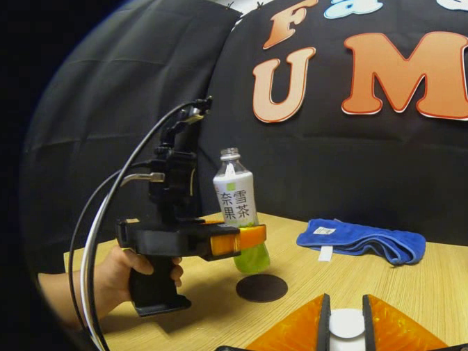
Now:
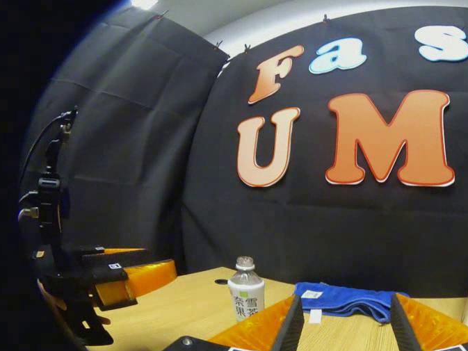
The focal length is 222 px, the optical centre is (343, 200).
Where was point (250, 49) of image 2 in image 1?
[263, 5]
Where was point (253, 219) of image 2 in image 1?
[268, 156]
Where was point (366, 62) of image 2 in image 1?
[382, 8]
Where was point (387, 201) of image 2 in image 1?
[405, 132]
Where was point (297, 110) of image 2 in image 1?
[312, 49]
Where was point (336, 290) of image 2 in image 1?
[350, 227]
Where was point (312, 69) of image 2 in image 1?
[327, 15]
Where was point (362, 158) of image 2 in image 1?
[379, 90]
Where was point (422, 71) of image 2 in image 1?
[440, 17]
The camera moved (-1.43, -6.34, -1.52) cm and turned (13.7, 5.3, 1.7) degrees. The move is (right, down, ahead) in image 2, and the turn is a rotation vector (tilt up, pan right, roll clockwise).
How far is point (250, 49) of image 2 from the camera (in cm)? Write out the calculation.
Same point in image 1: (263, 5)
Lens distortion: too large to triangulate
Depth by eye ≈ 85.8 cm
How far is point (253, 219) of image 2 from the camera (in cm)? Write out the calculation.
Same point in image 1: (268, 156)
Lens distortion: too large to triangulate
Depth by eye ≈ 70.7 cm
